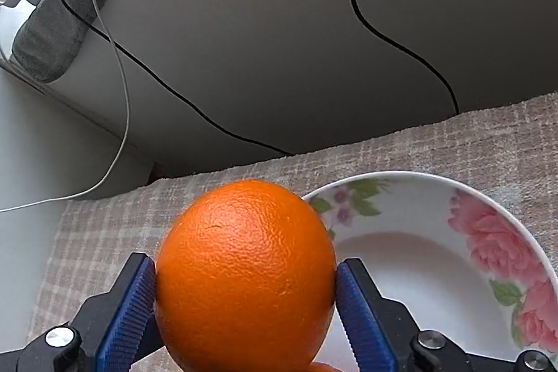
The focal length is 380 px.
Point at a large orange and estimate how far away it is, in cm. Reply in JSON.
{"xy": [246, 261], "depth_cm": 10.7}
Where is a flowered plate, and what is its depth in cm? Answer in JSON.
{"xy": [439, 247], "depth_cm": 14.3}
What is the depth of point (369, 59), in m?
0.316
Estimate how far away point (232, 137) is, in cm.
50.9
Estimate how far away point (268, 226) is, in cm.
11.4
